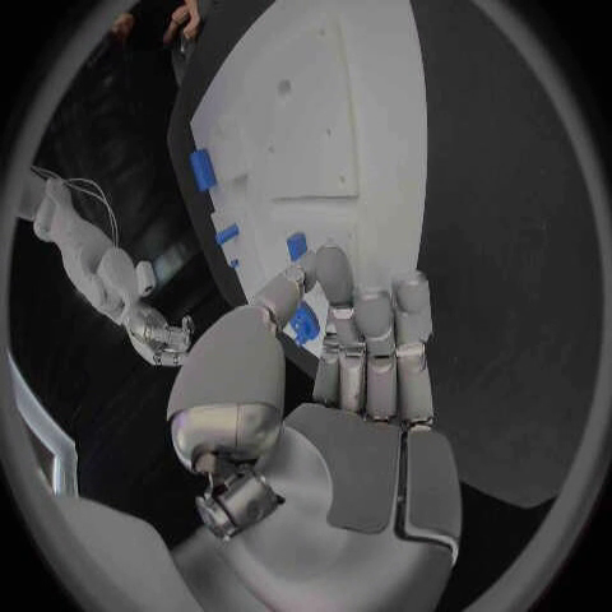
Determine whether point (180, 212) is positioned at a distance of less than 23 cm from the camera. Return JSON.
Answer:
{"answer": false}
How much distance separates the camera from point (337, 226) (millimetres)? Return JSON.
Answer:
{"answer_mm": 137}
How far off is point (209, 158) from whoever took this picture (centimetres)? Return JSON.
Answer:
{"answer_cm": 22.8}
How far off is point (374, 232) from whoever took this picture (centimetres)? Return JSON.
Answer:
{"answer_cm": 12.7}
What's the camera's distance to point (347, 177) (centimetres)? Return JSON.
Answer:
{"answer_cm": 11.1}
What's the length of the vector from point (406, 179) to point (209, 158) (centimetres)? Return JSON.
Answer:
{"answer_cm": 30.3}
